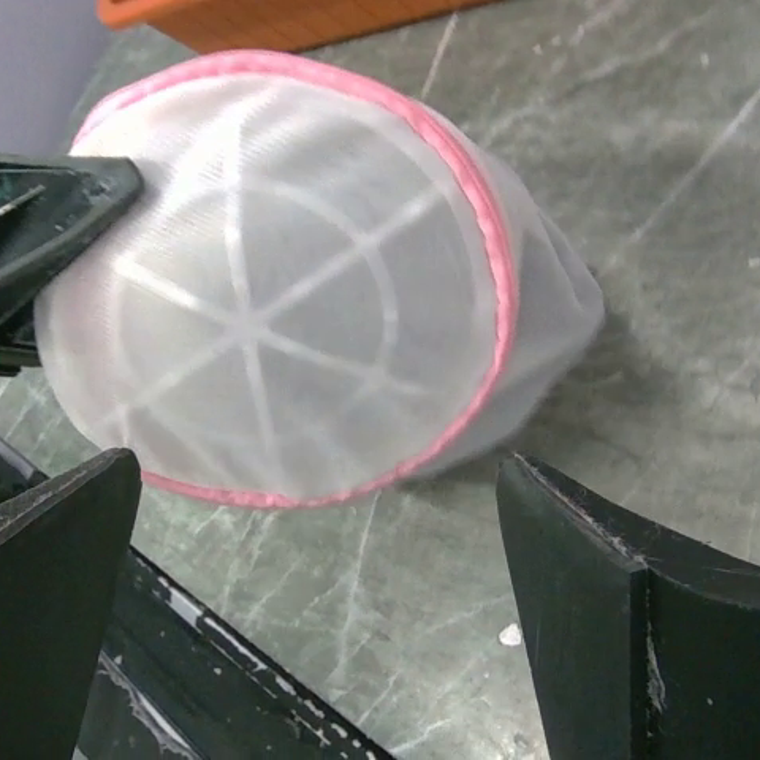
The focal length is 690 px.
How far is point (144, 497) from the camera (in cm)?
46.8
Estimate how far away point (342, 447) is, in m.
0.230
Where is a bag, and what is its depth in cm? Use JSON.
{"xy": [314, 328], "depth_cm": 21.0}
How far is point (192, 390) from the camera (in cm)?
22.0
